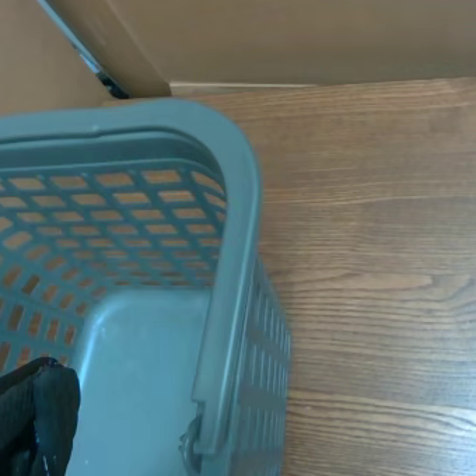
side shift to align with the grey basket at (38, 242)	left by 21.9 cm
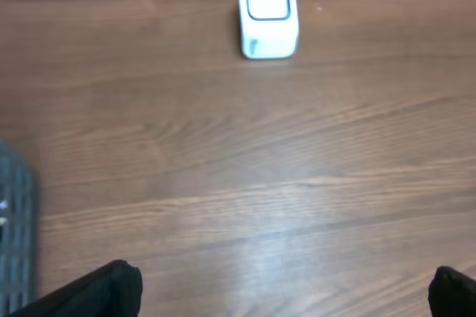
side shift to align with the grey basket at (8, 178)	left by 29.8 cm
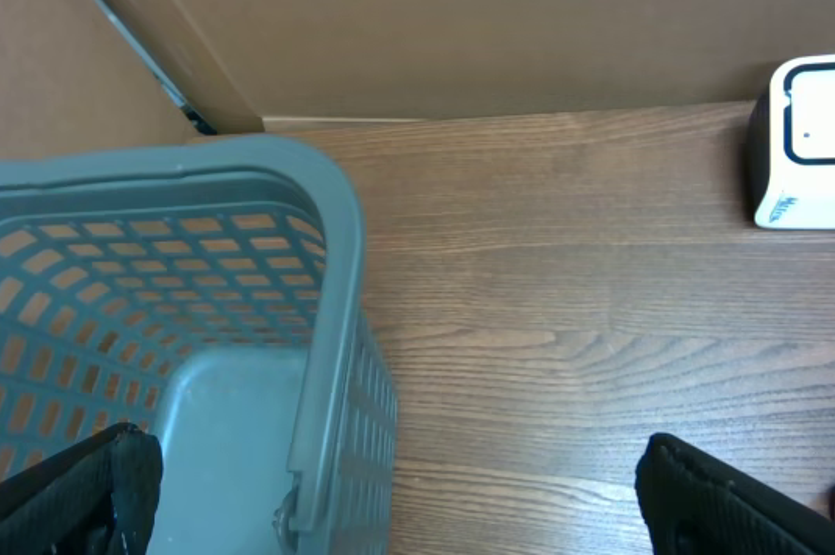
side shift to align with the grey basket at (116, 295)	left by 22.0 cm
